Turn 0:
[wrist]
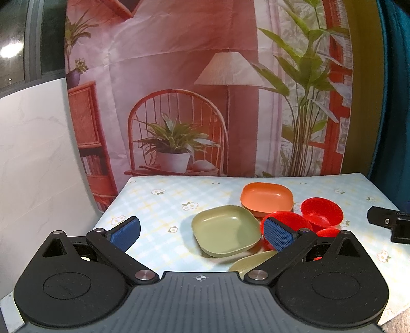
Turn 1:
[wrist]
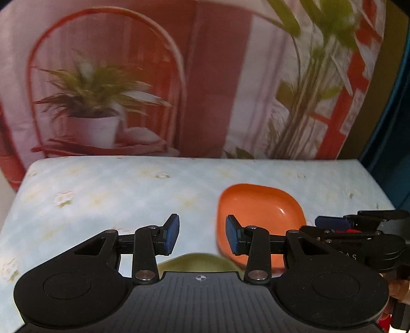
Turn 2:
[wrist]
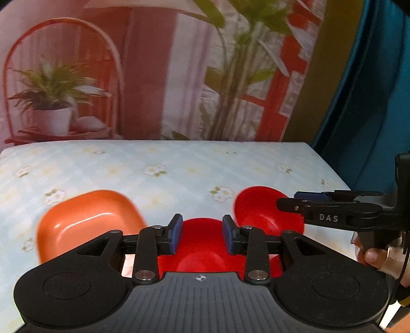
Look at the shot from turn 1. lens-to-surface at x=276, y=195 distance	30.9 cm.
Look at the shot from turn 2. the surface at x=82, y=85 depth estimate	37.9 cm.
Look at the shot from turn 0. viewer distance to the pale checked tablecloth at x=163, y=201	57.9 cm.
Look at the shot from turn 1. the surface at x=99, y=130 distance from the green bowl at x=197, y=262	37.3 cm.
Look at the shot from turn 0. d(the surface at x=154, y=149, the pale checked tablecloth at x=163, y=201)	28.2 cm.
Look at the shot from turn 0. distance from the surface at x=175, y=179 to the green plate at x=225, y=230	32.6 cm.
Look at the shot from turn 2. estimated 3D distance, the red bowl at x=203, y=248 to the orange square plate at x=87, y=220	16.1 cm.
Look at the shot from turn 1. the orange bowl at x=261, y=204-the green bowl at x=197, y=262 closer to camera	The green bowl.
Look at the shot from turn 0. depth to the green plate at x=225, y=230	44.6 cm.
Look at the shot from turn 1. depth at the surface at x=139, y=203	30.3 cm.
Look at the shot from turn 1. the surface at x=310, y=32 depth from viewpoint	27.5 cm.
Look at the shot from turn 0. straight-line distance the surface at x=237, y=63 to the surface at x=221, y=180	41.1 cm.
